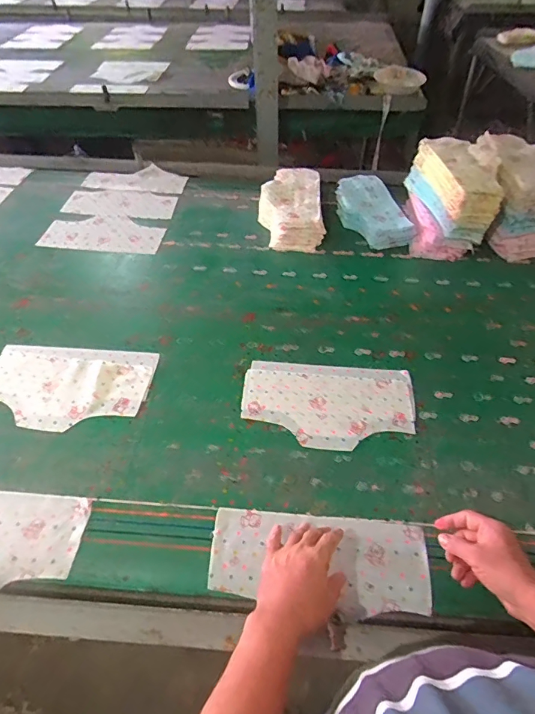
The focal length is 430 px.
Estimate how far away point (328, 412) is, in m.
0.83
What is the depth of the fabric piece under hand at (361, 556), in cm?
65.1
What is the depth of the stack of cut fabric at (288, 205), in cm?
122.8
